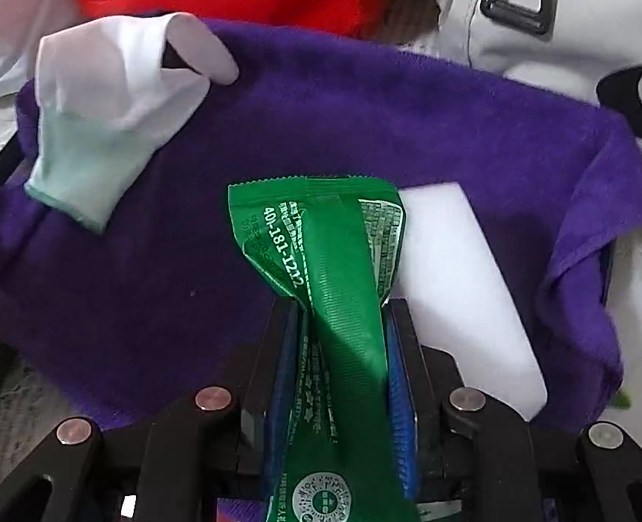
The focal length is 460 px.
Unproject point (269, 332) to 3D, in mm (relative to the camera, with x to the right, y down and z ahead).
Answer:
(-11, 16, 101)

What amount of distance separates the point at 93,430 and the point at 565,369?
140 millimetres

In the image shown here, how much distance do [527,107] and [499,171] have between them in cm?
3.3

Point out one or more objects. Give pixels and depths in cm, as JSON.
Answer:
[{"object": "towel", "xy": [331, 114], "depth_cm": 23.6}, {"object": "green packet", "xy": [331, 270], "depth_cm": 11.9}, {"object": "white sponge block", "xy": [469, 314], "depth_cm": 11.9}]

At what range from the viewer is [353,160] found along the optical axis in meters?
0.221

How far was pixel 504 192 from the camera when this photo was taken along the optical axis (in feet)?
0.635

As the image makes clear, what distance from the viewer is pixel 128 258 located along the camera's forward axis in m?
0.219

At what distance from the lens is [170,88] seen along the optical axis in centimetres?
23.0

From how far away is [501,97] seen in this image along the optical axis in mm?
191

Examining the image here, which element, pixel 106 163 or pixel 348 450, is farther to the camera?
pixel 106 163

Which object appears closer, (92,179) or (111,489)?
(111,489)

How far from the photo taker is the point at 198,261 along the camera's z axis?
0.212m

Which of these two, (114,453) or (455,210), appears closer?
(114,453)

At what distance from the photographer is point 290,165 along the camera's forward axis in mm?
227

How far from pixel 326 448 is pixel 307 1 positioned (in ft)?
0.753

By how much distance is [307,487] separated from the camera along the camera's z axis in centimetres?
9.3

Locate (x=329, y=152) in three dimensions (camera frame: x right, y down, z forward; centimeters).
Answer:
(0.4, -5.5, 22.6)

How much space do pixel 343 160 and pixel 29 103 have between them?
21.0cm
